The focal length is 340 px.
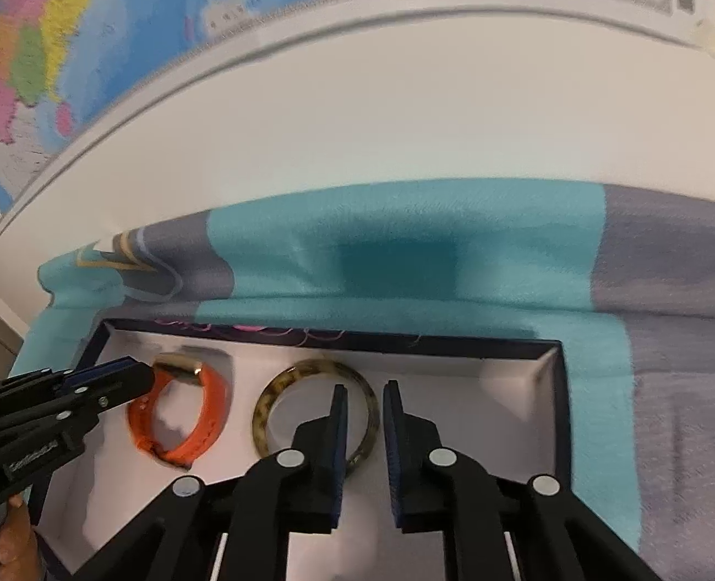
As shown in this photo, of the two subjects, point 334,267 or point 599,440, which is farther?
point 334,267

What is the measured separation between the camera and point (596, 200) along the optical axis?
0.478 feet

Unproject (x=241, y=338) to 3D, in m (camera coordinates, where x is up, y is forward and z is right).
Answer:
(-0.024, 0.167, -0.060)

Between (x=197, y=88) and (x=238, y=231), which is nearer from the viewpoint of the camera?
(x=197, y=88)

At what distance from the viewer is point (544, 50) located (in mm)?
110

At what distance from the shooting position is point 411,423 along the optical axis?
0.092 meters

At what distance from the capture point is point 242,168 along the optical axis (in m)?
0.203

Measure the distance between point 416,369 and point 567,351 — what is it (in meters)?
0.074

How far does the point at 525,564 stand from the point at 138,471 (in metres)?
0.204

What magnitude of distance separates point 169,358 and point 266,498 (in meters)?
0.137

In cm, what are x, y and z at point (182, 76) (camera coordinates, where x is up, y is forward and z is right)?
(13.1, 15.3, -10.5)

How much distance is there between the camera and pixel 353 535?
0.364 feet

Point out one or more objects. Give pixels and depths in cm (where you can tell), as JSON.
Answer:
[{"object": "shallow dark-rimmed tray", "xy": [560, 404], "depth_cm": 10.3}, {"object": "tortoiseshell bangle", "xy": [279, 399]}]

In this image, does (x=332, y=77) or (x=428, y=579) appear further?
(x=332, y=77)

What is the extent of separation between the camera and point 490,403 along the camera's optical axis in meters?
0.133

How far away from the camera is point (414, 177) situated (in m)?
0.184

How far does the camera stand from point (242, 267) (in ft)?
0.793

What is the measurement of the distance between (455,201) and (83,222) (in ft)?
1.221
